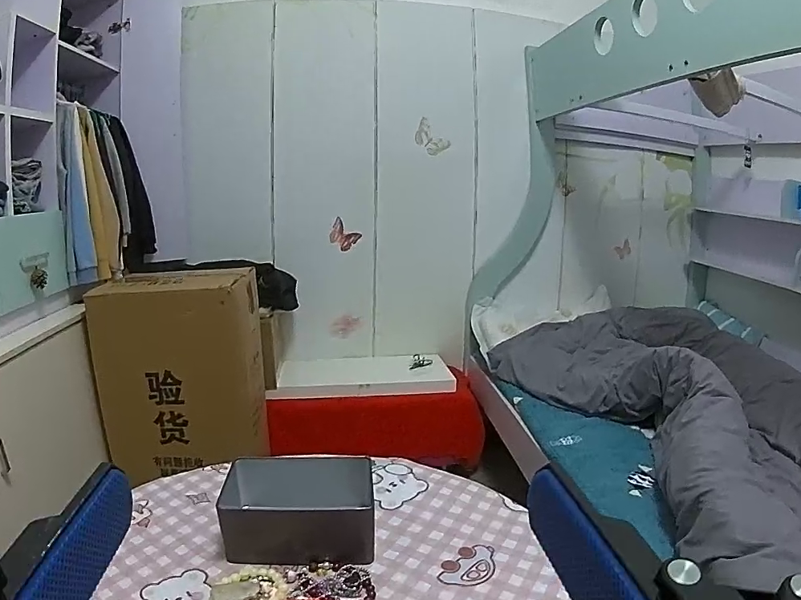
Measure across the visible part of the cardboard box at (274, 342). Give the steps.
Physical size ≈ 28.5 cm
Endpoints: (274, 310), (274, 388)
Size in the image = 388 − 310 = 78 px
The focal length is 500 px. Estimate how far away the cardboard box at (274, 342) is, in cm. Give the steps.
Depth = focal length × physical size / size in the image = 500 × 28.5 / 78 = 182.7 cm
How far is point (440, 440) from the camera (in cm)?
171.8
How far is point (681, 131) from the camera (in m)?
1.686
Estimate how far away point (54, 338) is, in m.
1.119
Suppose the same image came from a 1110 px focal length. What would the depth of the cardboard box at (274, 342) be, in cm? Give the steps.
Depth = focal length × physical size / size in the image = 1110 × 28.5 / 78 = 405.6 cm
